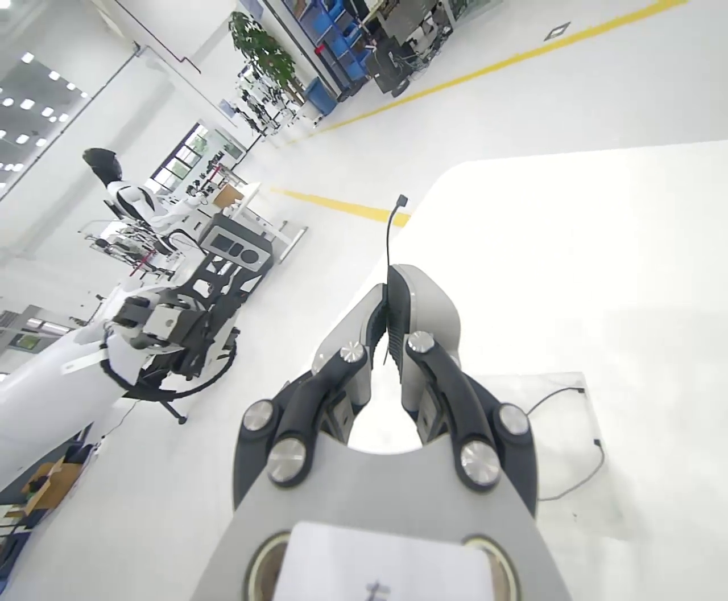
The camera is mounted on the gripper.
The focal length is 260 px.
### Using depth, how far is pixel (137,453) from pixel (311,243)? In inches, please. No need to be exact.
approximately 96 in

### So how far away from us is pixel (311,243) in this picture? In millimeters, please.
approximately 2431 mm

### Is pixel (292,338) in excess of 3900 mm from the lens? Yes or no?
no

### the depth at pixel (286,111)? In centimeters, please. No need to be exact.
approximately 541 cm

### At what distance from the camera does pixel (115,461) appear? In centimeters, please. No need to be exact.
approximately 251 cm

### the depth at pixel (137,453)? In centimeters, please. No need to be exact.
approximately 228 cm

